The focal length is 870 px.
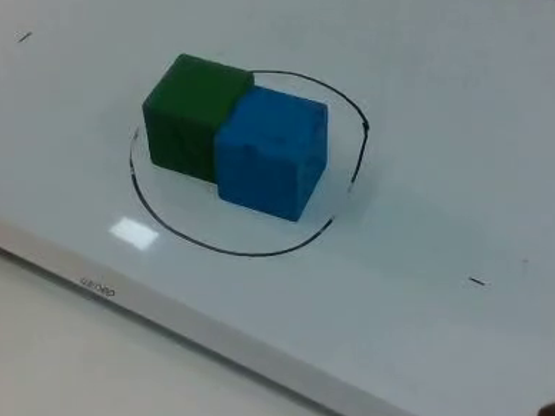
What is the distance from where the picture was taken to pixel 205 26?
0.625 meters

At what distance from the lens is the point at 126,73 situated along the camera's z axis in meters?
0.591

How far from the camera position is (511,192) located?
51.3cm

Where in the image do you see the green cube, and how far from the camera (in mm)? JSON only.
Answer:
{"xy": [192, 116], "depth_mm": 485}

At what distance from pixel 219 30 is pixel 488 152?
0.691ft

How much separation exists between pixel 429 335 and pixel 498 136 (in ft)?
0.522

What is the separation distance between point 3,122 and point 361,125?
0.228 metres

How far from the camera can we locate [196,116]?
19.09 inches

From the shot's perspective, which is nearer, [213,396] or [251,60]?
[213,396]

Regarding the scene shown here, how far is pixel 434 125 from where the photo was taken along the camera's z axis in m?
0.553

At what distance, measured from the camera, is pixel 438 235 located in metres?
0.492

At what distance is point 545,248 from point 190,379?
0.682 ft

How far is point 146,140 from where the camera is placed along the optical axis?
1.790 ft

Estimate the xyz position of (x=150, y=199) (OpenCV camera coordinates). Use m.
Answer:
(-0.075, -0.005, 0.512)

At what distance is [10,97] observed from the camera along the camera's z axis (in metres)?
0.575

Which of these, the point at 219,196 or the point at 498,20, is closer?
the point at 219,196

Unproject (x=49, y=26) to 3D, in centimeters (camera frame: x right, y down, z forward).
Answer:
(-16.3, -13.0, 62.7)

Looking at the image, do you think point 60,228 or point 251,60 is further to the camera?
point 251,60
